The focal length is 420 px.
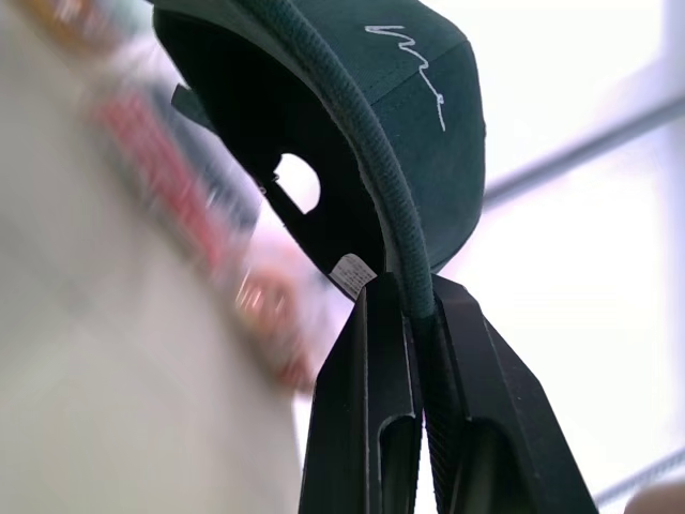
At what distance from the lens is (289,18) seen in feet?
0.23

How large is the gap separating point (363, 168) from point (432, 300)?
0.03m

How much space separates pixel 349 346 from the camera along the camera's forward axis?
72mm

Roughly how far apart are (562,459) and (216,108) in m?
0.19

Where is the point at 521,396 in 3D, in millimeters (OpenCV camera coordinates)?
(27, 21, 62)

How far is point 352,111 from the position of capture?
0.07m

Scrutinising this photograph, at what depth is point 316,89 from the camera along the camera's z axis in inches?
2.93

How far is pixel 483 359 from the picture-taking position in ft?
0.22

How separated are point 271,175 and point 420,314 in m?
0.16

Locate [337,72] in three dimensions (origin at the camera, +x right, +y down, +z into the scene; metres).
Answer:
(0.000, -0.031, 0.072)

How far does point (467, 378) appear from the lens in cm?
6.3

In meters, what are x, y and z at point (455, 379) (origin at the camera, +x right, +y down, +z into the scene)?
(0.018, 0.019, 0.064)

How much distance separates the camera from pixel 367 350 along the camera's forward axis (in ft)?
0.22

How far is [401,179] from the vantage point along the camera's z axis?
3.00 inches

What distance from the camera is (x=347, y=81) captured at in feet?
0.24
